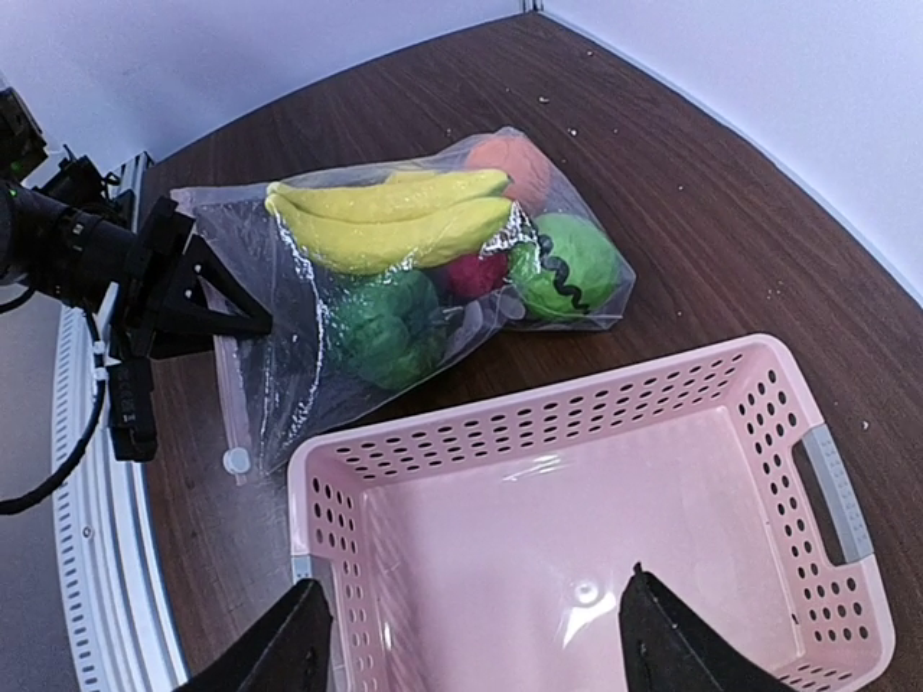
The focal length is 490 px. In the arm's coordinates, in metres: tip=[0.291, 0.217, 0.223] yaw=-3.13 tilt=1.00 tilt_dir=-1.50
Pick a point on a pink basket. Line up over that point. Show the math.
Pink basket: pixel (472, 537)
Where the gripper would land: (511, 619)
Offset right in the image ≈ -0.023 m
Offset up in the image ≈ 0.055 m
Image right, in the arm's axes = (cos(yaw), sin(yaw)) = (cos(-3.13), sin(-3.13)) = (-1.000, -0.012)
Image up, in the arm's axes = (-sin(yaw), cos(yaw)) = (0.012, -1.000)
Move = offset right × image right + offset up × image up = -0.023 × (-1.000, -0.012) + 0.055 × (0.012, -1.000) = (0.024, -0.055) m
Target = tip + move = (0.291, 0.217) + (0.024, -0.055) = (0.315, 0.162) m
Length of the move = √(0.024² + (-0.055)²) = 0.060 m
Lined up already (within 0.02 m)? 0.060 ≥ 0.02, so no
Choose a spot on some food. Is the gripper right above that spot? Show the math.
Food: pixel (563, 274)
Where the gripper would land: (511, 619)
Offset right in the image ≈ 0.047 m
Offset up in the image ≈ 0.206 m
Image right, in the arm's axes = (cos(yaw), sin(yaw)) = (cos(-3.13), sin(-3.13)) = (-1.000, -0.012)
Image up, in the arm's axes = (-sin(yaw), cos(yaw)) = (0.012, -1.000)
Move = offset right × image right + offset up × image up = 0.047 × (-1.000, -0.012) + 0.206 × (0.012, -1.000) = (-0.045, -0.207) m
Target = tip + move = (0.291, 0.217) + (-0.045, -0.207) = (0.246, 0.010) m
Length of the move = √((-0.045)² + (-0.207)²) = 0.212 m
Lined up (within 0.02 m)? 0.212 ≥ 0.02, so no
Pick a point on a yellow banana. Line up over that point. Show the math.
Yellow banana: pixel (430, 241)
Where the gripper would land: (511, 619)
Offset right in the image ≈ -0.036 m
Offset up in the image ≈ 0.219 m
Image right, in the arm's axes = (cos(yaw), sin(yaw)) = (cos(-3.13), sin(-3.13)) = (-1.000, -0.012)
Image up, in the arm's axes = (-sin(yaw), cos(yaw)) = (0.012, -1.000)
Move = offset right × image right + offset up × image up = -0.036 × (-1.000, -0.012) + 0.219 × (0.012, -1.000) = (0.039, -0.219) m
Target = tip + move = (0.291, 0.217) + (0.039, -0.219) = (0.330, -0.002) m
Length of the move = √(0.039² + (-0.219)²) = 0.222 m
Lined up already (within 0.02 m)? 0.222 ≥ 0.02, so no
